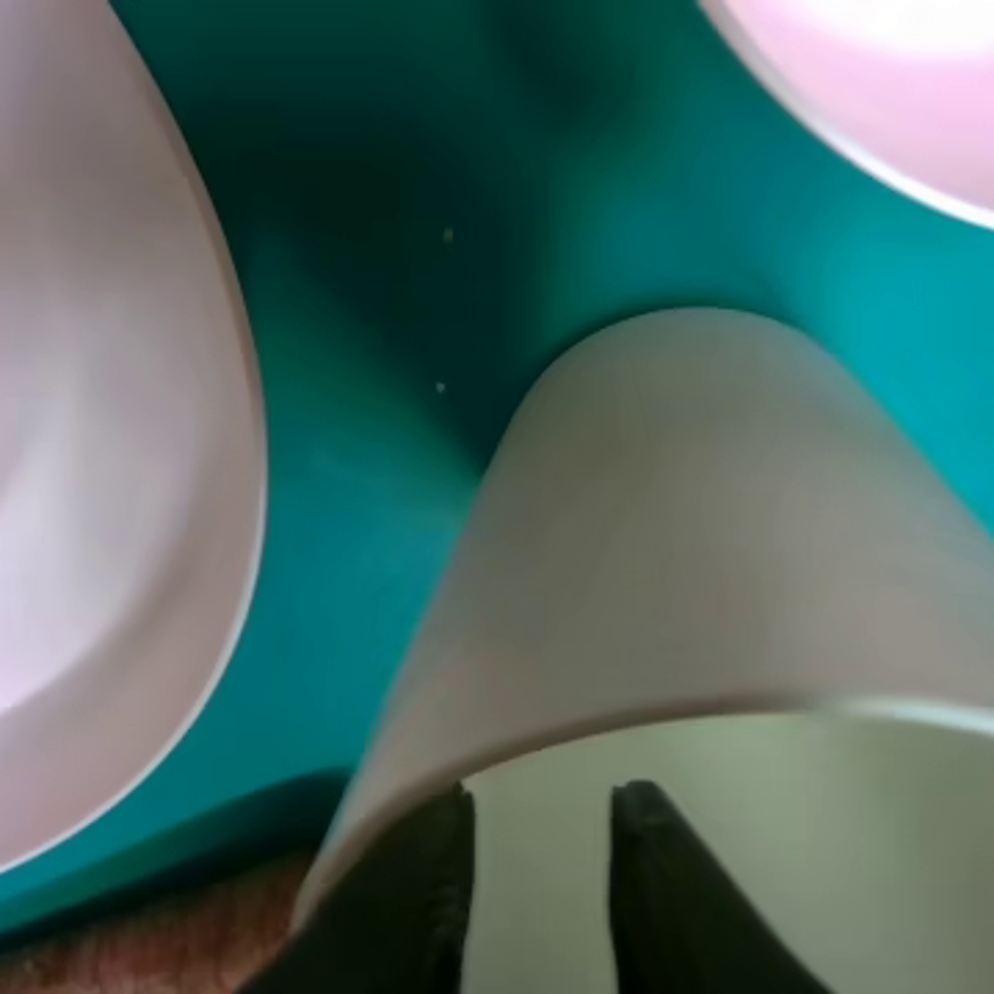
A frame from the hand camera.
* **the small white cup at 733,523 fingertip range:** 4.0 centimeters
